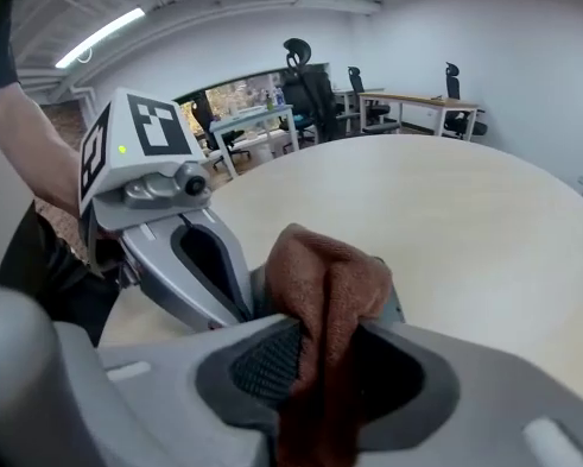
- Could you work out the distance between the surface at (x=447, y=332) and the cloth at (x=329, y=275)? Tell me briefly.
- Estimated: 12 cm.
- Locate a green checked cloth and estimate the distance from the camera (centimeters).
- There isn't a green checked cloth in this view.
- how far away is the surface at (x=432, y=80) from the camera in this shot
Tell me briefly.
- Close to 171 cm.
